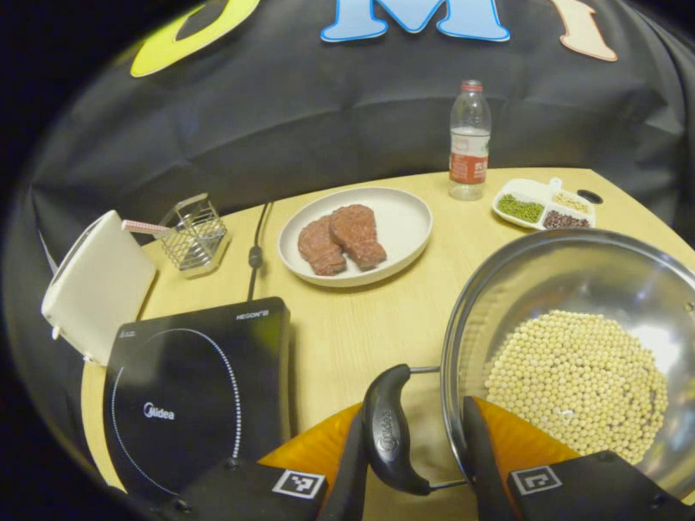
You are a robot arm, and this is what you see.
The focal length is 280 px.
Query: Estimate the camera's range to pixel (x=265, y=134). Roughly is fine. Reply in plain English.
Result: The camera is 45 cm from pixel (x=265, y=134).
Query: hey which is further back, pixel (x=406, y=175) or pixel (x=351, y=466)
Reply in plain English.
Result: Pixel (x=406, y=175) is deeper.
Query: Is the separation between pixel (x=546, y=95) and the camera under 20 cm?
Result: no
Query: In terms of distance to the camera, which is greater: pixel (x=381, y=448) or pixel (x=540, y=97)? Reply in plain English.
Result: Pixel (x=540, y=97) is further away.
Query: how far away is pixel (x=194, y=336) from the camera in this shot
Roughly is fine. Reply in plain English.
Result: 24 cm from the camera.
